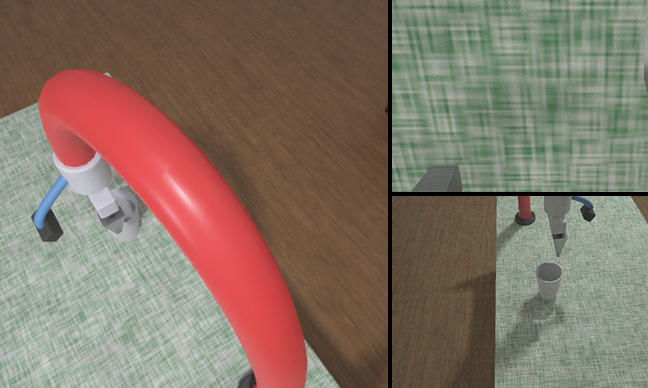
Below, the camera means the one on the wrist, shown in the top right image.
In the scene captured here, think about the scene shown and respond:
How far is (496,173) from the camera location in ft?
1.144

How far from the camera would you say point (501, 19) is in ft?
0.927

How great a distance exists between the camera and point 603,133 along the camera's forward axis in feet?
1.058

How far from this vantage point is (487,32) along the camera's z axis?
28.8cm

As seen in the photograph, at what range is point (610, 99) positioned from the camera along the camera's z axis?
0.307 m
